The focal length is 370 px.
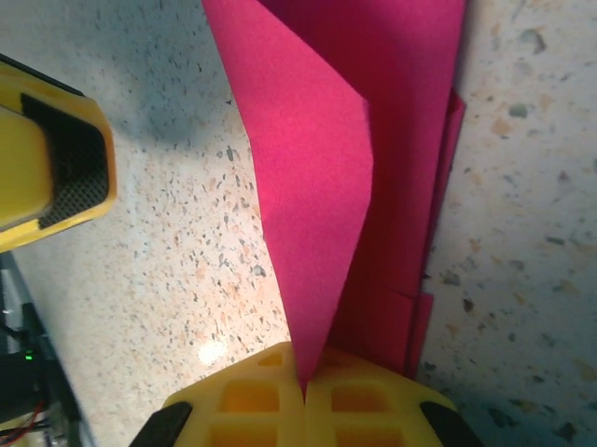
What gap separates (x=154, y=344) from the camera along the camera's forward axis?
179mm

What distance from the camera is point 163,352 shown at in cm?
17.2

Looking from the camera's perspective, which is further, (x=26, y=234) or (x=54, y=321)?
(x=54, y=321)

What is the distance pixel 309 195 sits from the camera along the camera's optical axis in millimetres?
77

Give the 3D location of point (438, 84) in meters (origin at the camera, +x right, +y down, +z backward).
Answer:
(0.025, -0.026, -0.065)

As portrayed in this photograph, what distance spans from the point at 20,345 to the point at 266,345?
42.3 cm

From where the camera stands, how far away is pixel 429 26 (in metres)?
0.065

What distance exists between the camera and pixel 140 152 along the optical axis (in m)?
0.167

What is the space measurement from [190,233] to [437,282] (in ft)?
0.321

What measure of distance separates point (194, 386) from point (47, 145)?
0.050 m

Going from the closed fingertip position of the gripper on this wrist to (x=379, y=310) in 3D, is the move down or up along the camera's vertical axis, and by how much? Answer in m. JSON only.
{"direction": "up", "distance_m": 0.017}

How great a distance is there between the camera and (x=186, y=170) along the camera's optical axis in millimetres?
139

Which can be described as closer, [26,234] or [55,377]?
[26,234]

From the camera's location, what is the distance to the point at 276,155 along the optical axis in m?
0.088

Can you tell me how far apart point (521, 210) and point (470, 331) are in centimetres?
2.4

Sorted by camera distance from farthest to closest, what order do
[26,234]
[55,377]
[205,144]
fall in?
[55,377], [205,144], [26,234]

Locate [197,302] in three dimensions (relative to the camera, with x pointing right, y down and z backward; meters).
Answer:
(-0.040, 0.029, -0.143)

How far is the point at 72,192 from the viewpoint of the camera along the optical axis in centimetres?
7.3

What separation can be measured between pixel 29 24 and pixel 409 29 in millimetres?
355

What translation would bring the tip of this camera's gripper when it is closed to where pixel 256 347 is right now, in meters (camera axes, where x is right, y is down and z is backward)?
(-0.015, 0.005, -0.025)

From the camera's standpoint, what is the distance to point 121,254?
0.198 meters

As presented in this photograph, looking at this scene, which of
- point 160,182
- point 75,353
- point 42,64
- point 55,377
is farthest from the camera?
point 55,377

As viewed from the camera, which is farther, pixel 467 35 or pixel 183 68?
pixel 183 68

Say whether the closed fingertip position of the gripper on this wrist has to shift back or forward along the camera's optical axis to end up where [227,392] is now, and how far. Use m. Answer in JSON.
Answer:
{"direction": "back", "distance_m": 0.024}

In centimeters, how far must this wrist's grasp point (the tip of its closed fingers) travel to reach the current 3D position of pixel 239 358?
4.2

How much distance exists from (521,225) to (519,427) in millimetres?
36

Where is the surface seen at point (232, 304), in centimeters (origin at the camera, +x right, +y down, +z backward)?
(-2.3, 2.7, -12.6)
